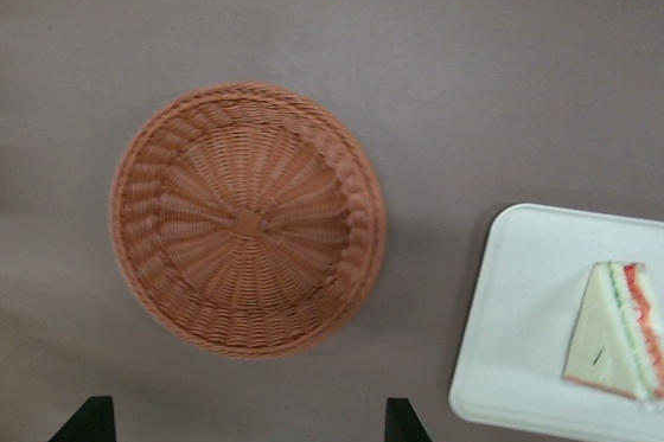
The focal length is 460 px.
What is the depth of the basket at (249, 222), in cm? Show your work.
Actual size ~ 28.9 cm
Edges: (249, 83), (249, 357)
Apparent size = 357 - 83 = 274 px
Depth = focal length * actual size / apparent size = 460 * 28.9 / 274 = 48.5 cm
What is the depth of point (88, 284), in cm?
58.1
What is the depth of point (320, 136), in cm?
46.3
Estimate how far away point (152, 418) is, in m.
0.62
